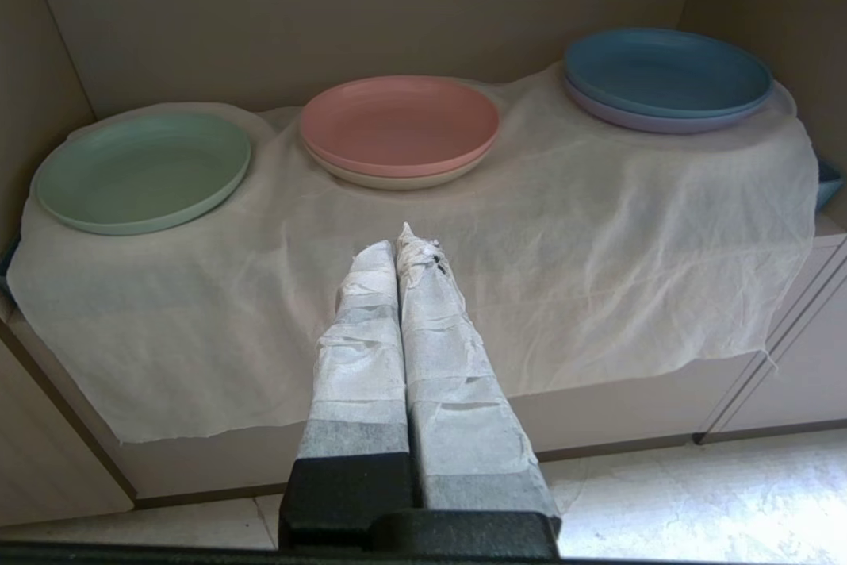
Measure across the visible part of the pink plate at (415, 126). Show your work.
Real size ≈ 18.4 cm
Opposite edges: (300, 126), (498, 126)
Size in the image = 498 - 300 = 198 px
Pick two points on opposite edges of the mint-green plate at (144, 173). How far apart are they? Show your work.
Real size ≈ 19.9 cm
Opposite edges: (31, 184), (249, 163)
Size in the image = √((249 - 31)² + (184 - 163)²) = 219 px
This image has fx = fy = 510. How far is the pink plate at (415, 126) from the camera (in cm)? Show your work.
Depth = focal length × real size / size in the image = 510 × 18.4 / 198 = 47.4 cm
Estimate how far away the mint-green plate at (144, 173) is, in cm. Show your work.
Depth = focal length × real size / size in the image = 510 × 19.9 / 219 = 46.3 cm
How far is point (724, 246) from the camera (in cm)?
46.3
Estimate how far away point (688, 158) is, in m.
0.450
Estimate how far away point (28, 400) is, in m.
0.491
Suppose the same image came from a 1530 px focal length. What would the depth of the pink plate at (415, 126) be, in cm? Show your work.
Depth = focal length × real size / size in the image = 1530 × 18.4 / 198 = 142.2 cm
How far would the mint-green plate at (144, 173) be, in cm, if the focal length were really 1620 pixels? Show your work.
Depth = focal length × real size / size in the image = 1620 × 19.9 / 219 = 147.2 cm
